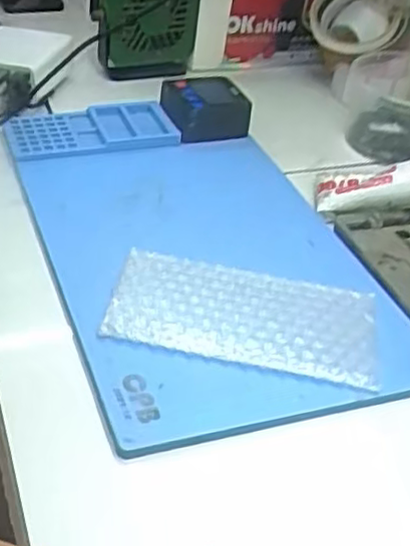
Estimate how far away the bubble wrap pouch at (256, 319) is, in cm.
43.6
